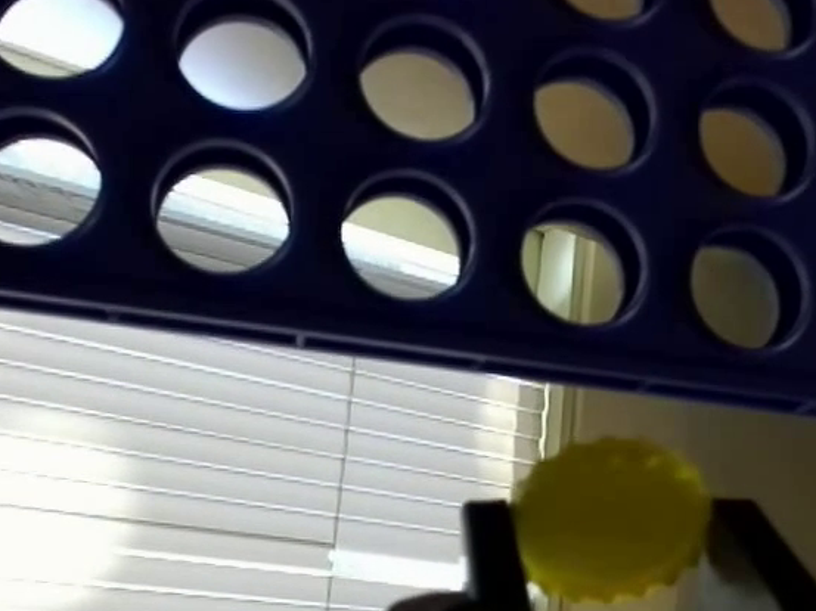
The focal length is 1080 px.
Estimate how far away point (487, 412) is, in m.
0.831
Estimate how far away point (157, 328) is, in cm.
20.9
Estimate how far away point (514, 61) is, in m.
0.220
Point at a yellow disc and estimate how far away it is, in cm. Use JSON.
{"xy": [614, 498], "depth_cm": 16.0}
